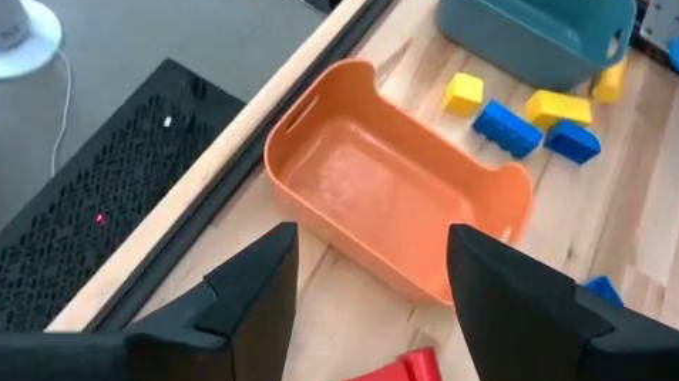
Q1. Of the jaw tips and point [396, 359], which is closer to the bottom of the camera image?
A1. point [396, 359]

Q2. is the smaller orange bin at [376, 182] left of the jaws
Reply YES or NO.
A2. NO

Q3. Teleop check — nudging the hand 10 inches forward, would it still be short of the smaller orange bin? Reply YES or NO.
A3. YES

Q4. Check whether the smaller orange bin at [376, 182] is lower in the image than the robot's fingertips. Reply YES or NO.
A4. NO

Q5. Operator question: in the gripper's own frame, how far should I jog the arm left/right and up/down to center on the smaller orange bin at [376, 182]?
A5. right: 1.2 inches, then down: 4.6 inches

